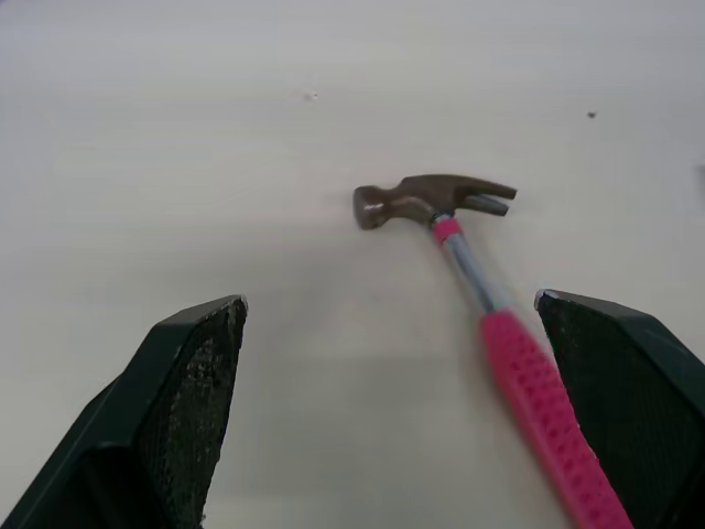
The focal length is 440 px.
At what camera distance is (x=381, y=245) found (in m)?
0.172

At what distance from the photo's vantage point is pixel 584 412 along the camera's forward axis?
84 millimetres

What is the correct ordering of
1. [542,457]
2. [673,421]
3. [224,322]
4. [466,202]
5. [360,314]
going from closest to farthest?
[673,421] < [224,322] < [542,457] < [360,314] < [466,202]

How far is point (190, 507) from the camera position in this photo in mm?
68

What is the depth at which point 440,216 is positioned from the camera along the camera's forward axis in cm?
17.5

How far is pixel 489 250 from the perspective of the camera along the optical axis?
0.563 feet

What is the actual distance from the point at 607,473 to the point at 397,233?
116 mm

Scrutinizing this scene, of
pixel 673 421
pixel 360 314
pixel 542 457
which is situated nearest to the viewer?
pixel 673 421

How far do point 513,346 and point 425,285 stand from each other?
0.039 meters

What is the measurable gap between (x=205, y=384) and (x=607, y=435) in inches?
2.82

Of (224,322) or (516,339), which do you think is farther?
(516,339)

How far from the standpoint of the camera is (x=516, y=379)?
5.11 inches

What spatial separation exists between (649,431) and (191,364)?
7.2cm

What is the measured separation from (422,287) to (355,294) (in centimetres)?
2.6

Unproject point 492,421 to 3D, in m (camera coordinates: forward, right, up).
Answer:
(0.130, 0.041, -0.046)

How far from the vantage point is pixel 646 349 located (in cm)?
6.7

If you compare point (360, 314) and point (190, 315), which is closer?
point (190, 315)

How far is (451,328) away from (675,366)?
0.089 m

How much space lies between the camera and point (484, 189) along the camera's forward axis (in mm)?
187

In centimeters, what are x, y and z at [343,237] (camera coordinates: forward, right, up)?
(17.4, -0.5, 1.3)

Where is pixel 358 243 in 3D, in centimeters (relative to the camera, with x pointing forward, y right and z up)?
(17.2, 0.1, 1.0)

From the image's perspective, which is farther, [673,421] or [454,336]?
[454,336]

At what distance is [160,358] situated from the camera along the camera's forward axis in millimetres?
66
